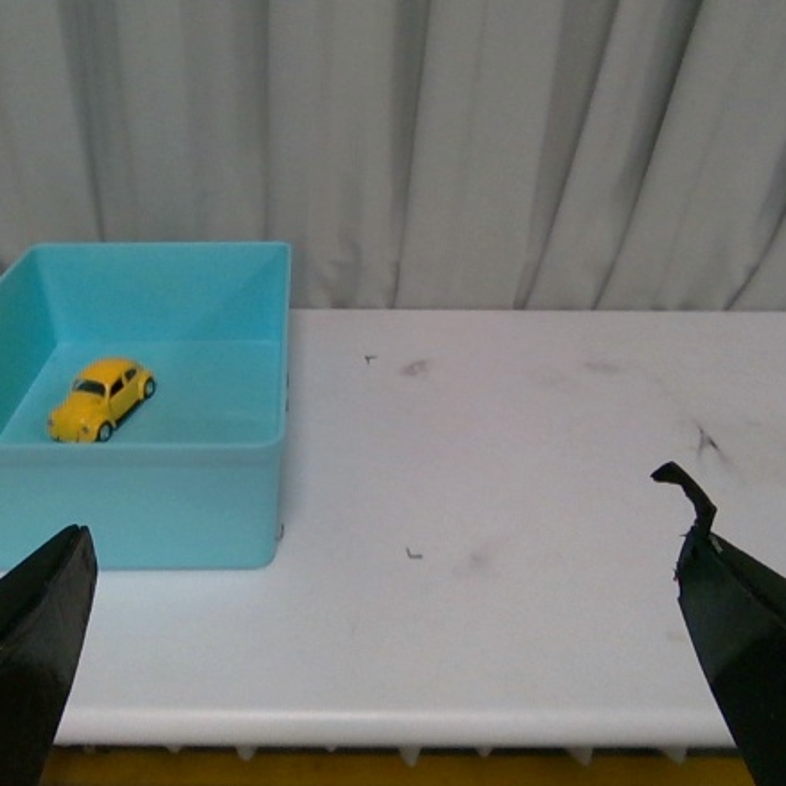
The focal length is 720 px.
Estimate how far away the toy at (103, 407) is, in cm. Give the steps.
True size ≈ 4.6 cm
Opposite edges: (76, 380), (119, 423)
Size in the image = √((119 − 76)² + (423 − 380)²) = 61 px
Depth = focal length × true size ÷ size in the image = 720 × 4.6 ÷ 61 = 54.3 cm
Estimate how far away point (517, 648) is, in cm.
39.3
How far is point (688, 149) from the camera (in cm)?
61.5
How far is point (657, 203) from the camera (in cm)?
64.2
